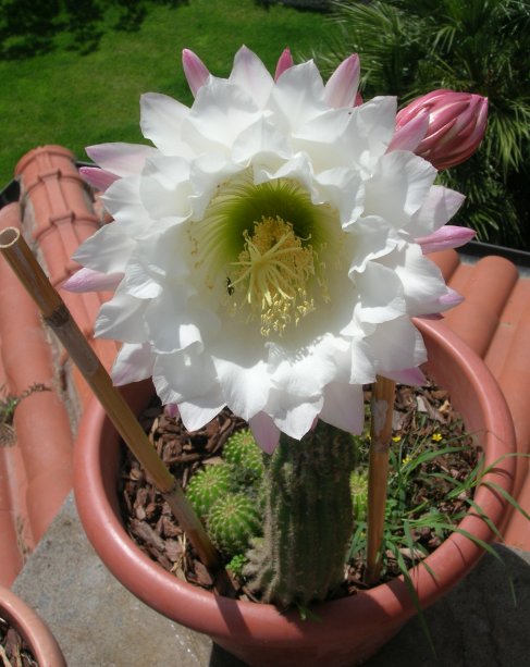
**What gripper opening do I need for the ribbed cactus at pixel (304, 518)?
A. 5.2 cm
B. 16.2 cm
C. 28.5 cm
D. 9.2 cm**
A

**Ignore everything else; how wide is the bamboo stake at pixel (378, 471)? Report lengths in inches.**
0.4 in

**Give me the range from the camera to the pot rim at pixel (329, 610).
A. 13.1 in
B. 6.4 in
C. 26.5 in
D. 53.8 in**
C

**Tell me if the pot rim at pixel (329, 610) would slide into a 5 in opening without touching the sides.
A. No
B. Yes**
A

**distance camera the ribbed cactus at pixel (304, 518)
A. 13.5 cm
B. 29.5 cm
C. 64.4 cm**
C

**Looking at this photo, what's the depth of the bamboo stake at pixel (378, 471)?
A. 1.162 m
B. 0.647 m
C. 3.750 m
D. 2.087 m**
B

